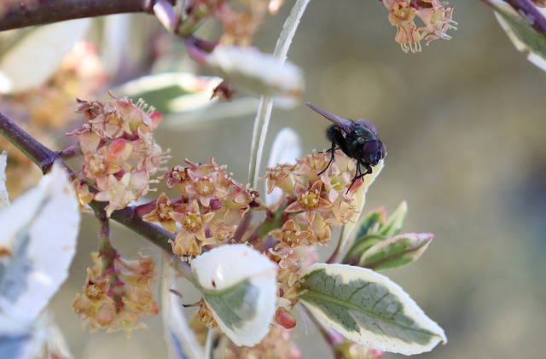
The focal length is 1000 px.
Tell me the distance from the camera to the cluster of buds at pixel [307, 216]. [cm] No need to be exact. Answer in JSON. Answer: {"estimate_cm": 10}
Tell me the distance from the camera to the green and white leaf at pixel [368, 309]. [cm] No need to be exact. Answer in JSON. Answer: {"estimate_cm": 10}
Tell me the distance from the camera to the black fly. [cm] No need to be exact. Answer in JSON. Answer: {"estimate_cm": 12}
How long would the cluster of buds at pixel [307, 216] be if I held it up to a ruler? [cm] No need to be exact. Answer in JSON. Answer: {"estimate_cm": 2}
